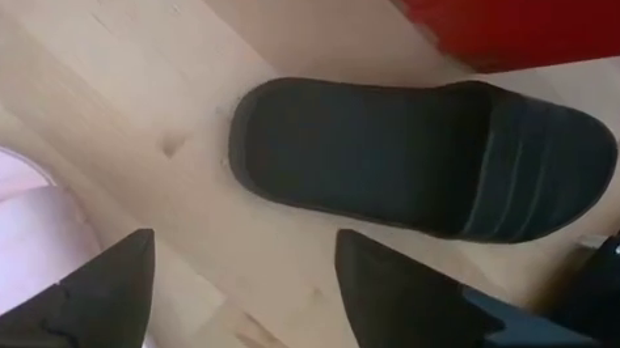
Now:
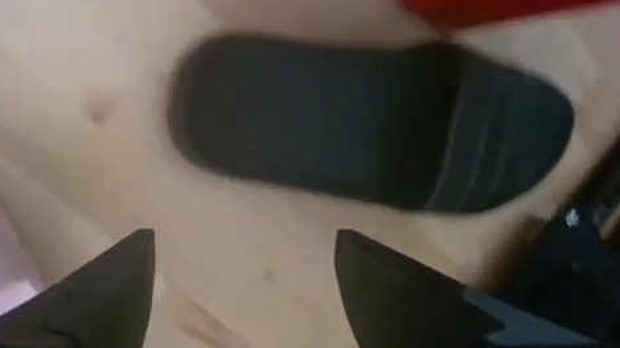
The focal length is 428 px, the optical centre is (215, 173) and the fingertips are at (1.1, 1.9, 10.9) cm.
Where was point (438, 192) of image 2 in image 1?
[473, 218]
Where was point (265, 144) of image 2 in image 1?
[312, 174]
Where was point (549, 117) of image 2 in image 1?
[587, 144]
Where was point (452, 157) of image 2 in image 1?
[487, 187]
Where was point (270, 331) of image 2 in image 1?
[318, 345]
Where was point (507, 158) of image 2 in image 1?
[544, 187]
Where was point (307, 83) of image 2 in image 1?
[350, 119]
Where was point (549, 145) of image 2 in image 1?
[592, 174]
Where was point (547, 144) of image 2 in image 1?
[588, 172]
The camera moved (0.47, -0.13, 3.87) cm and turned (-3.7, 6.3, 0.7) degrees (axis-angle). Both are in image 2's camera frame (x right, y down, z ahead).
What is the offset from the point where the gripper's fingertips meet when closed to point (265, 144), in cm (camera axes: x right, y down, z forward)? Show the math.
Match in image 1: (312, 174)
Lens distortion: small
Corrected for the turn = (312, 174) rotated by (3.7, -6.3, -0.7) degrees = (264, 146)
Parallax in y = 146 - 144 = 2 px, too small to triangulate
Depth: about 24.3 cm
Right of the camera = (x - centre x) * depth / focal length = (265 - 215) * 24.3 / 428 = 2.8 cm
Down from the camera = (y - centre y) * depth / focal length = (144 - 173) * 24.3 / 428 = -1.6 cm
Offset = (right, down, depth) - fingertips = (2.8, -1.6, 24.3) - (1.1, 1.9, 10.9) = (1.7, -3.5, 13.4) cm
Would closing now pinch that exact spot? no
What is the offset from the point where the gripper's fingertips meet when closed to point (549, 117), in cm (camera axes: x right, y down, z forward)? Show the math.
Match in image 1: (587, 144)
Lens distortion: small
Corrected for the turn = (587, 144) rotated by (3.7, -6.3, -0.7) degrees = (513, 116)
Parallax in x = 513 - 549 = -36 px
Pixels from centre = 513 - 215 = 298 px
Depth = (focal length * move right - pixels from centre * move ahead) / parallax = (428 * 0.47 - 298 * 3.87) / (-36) = (201.16 - 1153.26) / (-36) = -952.1 / (-36) = 26.4 cm
Right of the camera: about 20.9 cm
Down from the camera: about -3.5 cm
Offset = (right, down, depth) - fingertips = (20.9, -3.5, 26.4) - (1.1, 1.9, 10.9) = (19.8, -5.4, 15.5) cm
Would closing now pinch that exact spot? no
